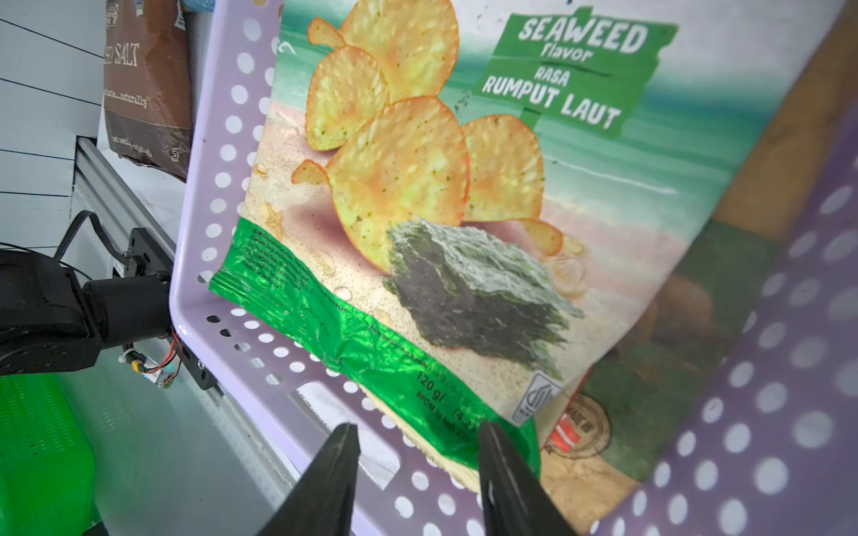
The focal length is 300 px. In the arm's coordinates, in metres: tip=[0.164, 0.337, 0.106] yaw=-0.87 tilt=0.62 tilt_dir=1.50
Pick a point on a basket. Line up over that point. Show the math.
Basket: at (222, 161)
Where the gripper would land: (449, 403)
Offset right in the image ≈ -0.144 m
Offset up in the image ≈ 0.105 m
Image right, in the arm's axes = (cos(yaw), sin(yaw)) = (cos(-0.87), sin(-0.87)) = (0.645, -0.764)
Image up, in the arm's axes = (-sin(yaw), cos(yaw)) = (0.764, 0.645)
Move = offset right × image right + offset up × image up = -0.144 × (0.645, -0.764) + 0.105 × (0.764, 0.645) = (-0.013, 0.178) m
Goal = tip + move = (0.164, 0.337) + (-0.013, 0.178) = (0.151, 0.515) m
Distance to move = √((-0.013)² + 0.178²) = 0.178 m
Lined up before the move (within 0.02 m)? 0.178 ≥ 0.02, so no
